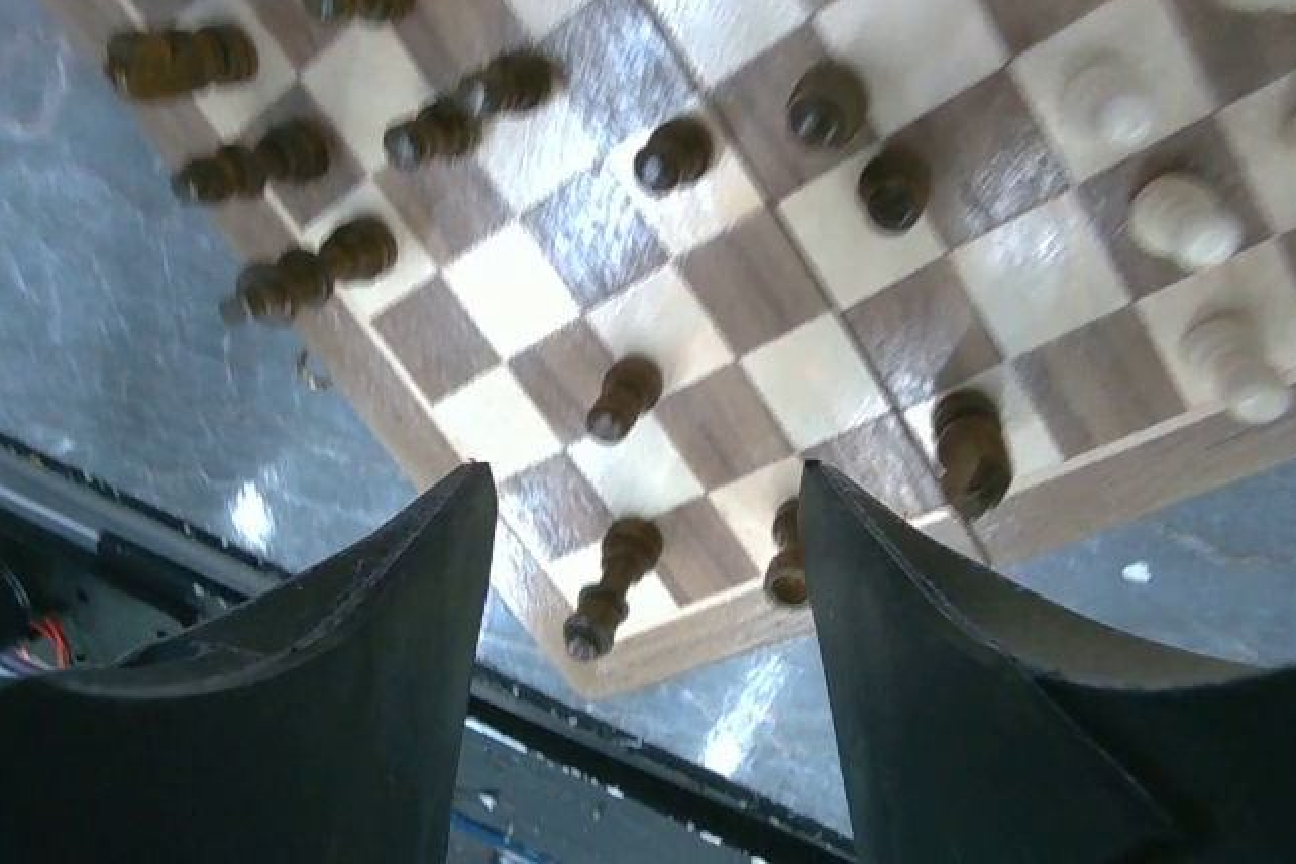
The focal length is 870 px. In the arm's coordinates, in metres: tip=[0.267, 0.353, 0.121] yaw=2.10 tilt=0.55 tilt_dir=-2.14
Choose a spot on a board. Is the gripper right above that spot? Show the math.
Board: at (812, 324)
Spot straight below the gripper: (733, 328)
Offset right in the image ≈ 0.020 m
Offset up in the image ≈ 0.002 m
Image right, in the arm's axes = (cos(yaw), sin(yaw)) = (cos(2.10), sin(2.10)) = (-0.505, 0.863)
Image up, in the arm's axes = (-sin(yaw), cos(yaw)) = (-0.863, -0.505)
Move = offset right · image right + offset up · image up = 0.020 · (-0.505, 0.863) + 0.002 · (-0.863, -0.505) = (-0.012, 0.016) m
Goal = tip + move = (0.267, 0.353) + (-0.012, 0.016) = (0.255, 0.369) m
Length of the move = √((-0.012)² + 0.016²) = 0.02000 m
Lined up (within 0.02 m)? 0.02000 ≥ 0.02, so no
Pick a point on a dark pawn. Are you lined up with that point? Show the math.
Dark pawn: at (632, 542)
Spot straight below the gripper: (733, 328)
Offset right in the image ≈ -0.026 m
Offset up in the image ≈ -0.066 m
Image right, in the arm's axes = (cos(yaw), sin(yaw)) = (cos(2.10), sin(2.10)) = (-0.505, 0.863)
Image up, in the arm's axes = (-sin(yaw), cos(yaw)) = (-0.863, -0.505)
Move = offset right · image right + offset up · image up = -0.026 · (-0.505, 0.863) + (-0.066) · (-0.863, -0.505) = (0.070, 0.011) m
Goal = tip + move = (0.267, 0.353) + (0.070, 0.011) = (0.337, 0.364) m
Length of the move = √(0.070² + 0.011²) = 0.071 m
Lined up (within 0.02 m)? 0.071 ≥ 0.02, so no
